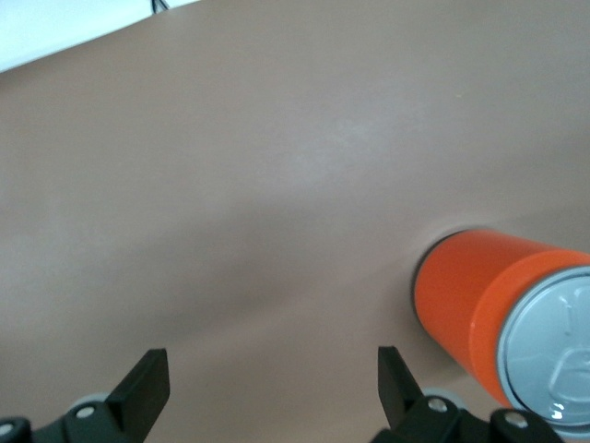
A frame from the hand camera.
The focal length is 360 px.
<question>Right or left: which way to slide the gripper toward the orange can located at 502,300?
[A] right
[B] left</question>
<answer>A</answer>
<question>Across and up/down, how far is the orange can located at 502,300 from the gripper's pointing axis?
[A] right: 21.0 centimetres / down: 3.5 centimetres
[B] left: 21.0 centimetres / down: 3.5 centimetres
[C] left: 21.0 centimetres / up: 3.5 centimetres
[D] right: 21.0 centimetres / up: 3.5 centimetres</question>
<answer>A</answer>
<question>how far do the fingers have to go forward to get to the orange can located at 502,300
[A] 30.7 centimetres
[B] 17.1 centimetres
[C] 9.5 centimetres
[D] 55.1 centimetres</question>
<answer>B</answer>
